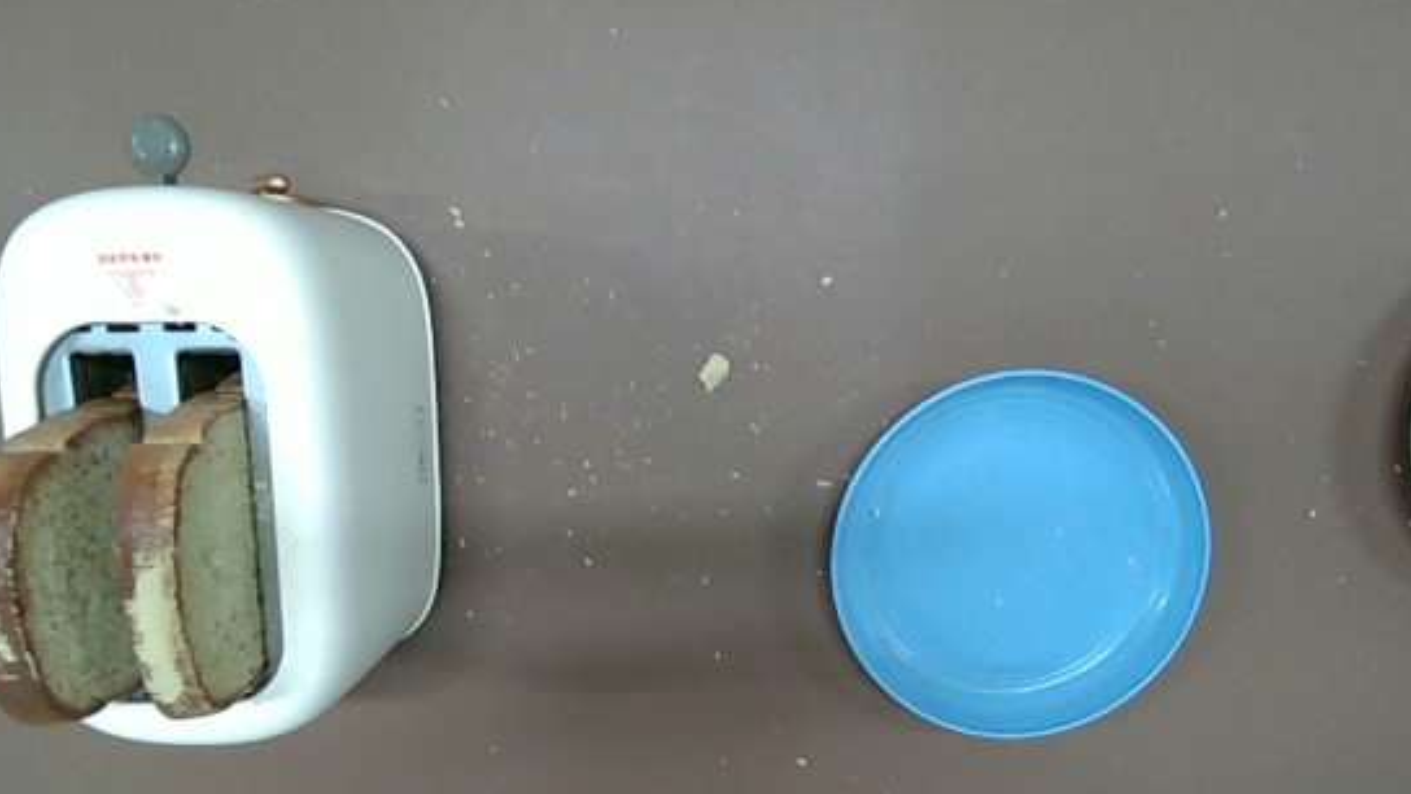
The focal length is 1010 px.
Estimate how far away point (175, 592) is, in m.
0.319
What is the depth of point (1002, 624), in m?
0.548
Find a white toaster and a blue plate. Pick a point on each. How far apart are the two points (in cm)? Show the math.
White toaster: pixel (335, 434), depth: about 39.4 cm
Blue plate: pixel (1023, 551), depth: about 54.1 cm
Offset in the image plane: about 32.4 cm
Depth offset = 54.1 - 39.4 = 14.7 cm
Distance = sqrt(offset in the image plane^2 + depth offset^2) = sqrt(32.4^2 + 14.7^2) = 35.6 cm
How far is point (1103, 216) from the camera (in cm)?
51.4
